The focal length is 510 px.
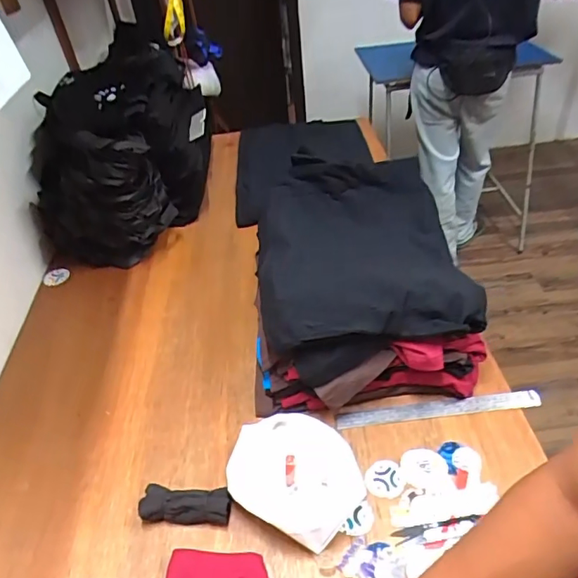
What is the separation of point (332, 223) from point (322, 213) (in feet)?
0.097

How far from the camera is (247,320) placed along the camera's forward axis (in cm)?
100.3

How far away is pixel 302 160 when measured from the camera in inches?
42.01

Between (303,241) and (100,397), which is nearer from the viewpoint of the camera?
(100,397)

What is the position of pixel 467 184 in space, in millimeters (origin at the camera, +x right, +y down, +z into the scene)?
(780, -457, 2211)

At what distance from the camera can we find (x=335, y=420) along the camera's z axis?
806mm

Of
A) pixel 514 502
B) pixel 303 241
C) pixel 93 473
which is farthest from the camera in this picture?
pixel 303 241

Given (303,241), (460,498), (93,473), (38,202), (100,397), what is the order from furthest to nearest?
(38,202) → (303,241) → (100,397) → (93,473) → (460,498)

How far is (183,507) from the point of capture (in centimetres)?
69.8

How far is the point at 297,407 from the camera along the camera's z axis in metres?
0.818

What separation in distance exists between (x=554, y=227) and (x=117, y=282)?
2.225 metres

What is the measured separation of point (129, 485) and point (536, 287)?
1.992 m

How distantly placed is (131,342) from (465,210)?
1782 mm

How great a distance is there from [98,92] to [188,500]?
3.382 ft

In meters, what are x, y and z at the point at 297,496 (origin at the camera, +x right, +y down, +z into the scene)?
(0.013, 0.296, 0.723)

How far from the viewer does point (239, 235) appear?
3.945 feet

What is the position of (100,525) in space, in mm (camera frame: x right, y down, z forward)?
(-266, 334, 712)

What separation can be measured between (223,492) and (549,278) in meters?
2.020

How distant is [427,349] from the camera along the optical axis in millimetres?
777

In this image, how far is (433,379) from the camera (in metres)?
0.822

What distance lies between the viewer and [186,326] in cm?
98.7

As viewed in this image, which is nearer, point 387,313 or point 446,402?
point 387,313

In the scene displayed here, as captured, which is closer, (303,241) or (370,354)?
(370,354)
